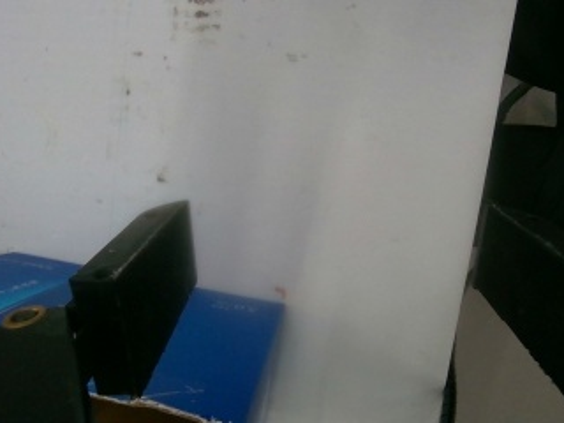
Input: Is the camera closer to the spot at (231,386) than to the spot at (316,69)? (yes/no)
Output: yes
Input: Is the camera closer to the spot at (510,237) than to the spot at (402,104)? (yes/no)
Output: yes
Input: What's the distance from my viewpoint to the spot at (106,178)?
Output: 324mm
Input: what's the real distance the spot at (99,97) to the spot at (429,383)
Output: 357mm
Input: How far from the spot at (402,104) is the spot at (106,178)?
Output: 248mm
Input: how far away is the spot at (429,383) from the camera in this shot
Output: 306mm
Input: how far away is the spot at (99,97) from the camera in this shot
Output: 319mm
